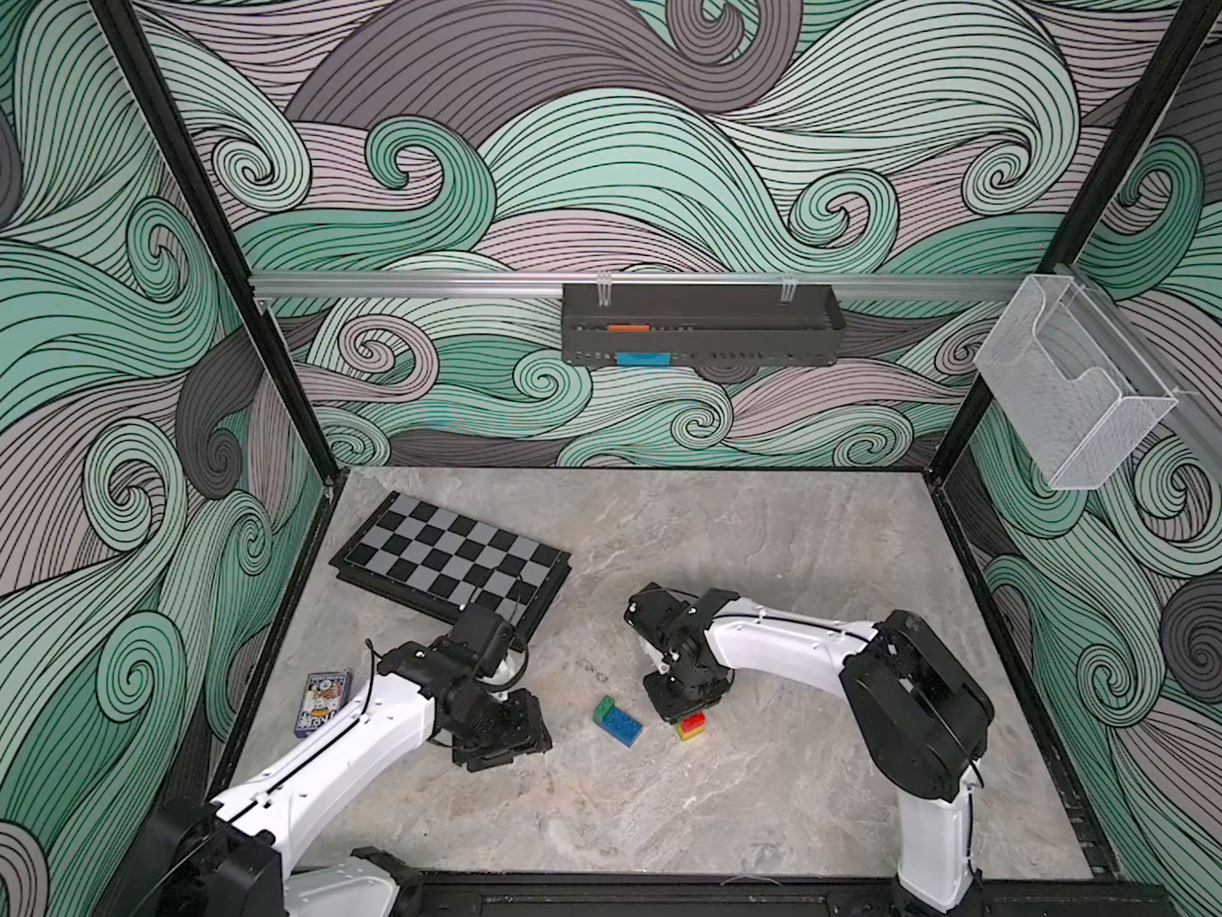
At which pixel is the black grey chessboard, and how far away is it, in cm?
(463, 572), 103.5 cm
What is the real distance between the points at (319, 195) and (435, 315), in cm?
22.5
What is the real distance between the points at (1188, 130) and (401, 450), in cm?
122.6
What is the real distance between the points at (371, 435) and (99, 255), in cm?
53.3
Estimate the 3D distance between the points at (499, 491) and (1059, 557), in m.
0.922
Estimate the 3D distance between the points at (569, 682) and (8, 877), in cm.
62.5
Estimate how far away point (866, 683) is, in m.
0.502
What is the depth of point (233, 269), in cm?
93.3
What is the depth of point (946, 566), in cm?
109.5
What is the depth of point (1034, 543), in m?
1.014
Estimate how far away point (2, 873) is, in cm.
59.4
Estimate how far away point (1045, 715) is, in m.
0.975
